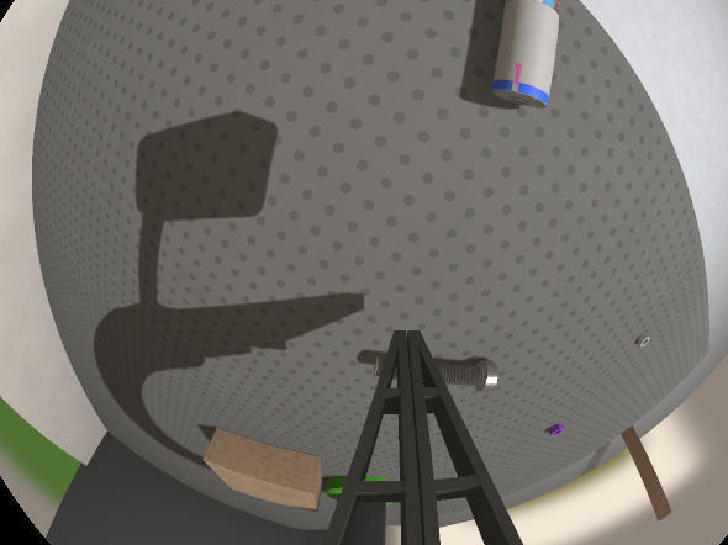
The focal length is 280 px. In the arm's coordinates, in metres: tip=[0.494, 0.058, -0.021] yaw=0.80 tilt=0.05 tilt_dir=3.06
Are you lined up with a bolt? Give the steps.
Bolt: at (459, 374)
Spot straight below the gripper: (403, 291)
Offset right in the image ≈ 0.033 m
Offset up in the image ≈ -0.046 m
Image right, in the arm's axes = (cos(yaw), sin(yaw)) = (cos(0.80), sin(0.80)) = (0.697, 0.717)
Image up, in the arm's axes = (-sin(yaw), cos(yaw)) = (-0.717, 0.697)
Move = offset right × image right + offset up × image up = 0.033 × (0.697, 0.717) + (-0.046) × (-0.717, 0.697) = (0.056, -0.008) m
New position = tip + move = (0.494, 0.058) + (0.056, -0.008) = (0.550, 0.050) m
Length of the move = √(0.056² + (-0.008)²) = 0.057 m
Lined up (within 0.02 m)? 0.057 ≥ 0.02, so no
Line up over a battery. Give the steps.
Battery: at (529, 30)
Spot straight below the gripper: (403, 291)
Offset right in the image ≈ 0.036 m
Offset up in the image ≈ 0.113 m
Image right, in the arm's axes = (cos(yaw), sin(yaw)) = (cos(0.80), sin(0.80)) = (0.697, 0.717)
Image up, in the arm's axes = (-sin(yaw), cos(yaw)) = (-0.717, 0.697)
Move = offset right × image right + offset up × image up = 0.036 × (0.697, 0.717) + 0.113 × (-0.717, 0.697) = (-0.056, 0.105) m
New position = tip + move = (0.494, 0.058) + (-0.056, 0.105) = (0.438, 0.163) m
Length of the move = √((-0.056)² + 0.105²) = 0.119 m
Lined up to begin with (within 0.02 m)? 0.119 ≥ 0.02, so no
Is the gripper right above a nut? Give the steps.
Nut: at (557, 429)
Spot straight below the gripper: (403, 291)
Offset right in the image ≈ 0.157 m
Offset up in the image ≈ -0.154 m
Image right, in the arm's axes = (cos(yaw), sin(yaw)) = (cos(0.80), sin(0.80)) = (0.697, 0.717)
Image up, in the arm's axes = (-sin(yaw), cos(yaw)) = (-0.717, 0.697)
Move = offset right × image right + offset up × image up = 0.157 × (0.697, 0.717) + (-0.154) × (-0.717, 0.697) = (0.220, 0.005) m
New position = tip + move = (0.494, 0.058) + (0.220, 0.005) = (0.714, 0.063) m
Length of the move = √(0.220² + 0.005²) = 0.220 m
Lined up (within 0.02 m)? 0.220 ≥ 0.02, so no
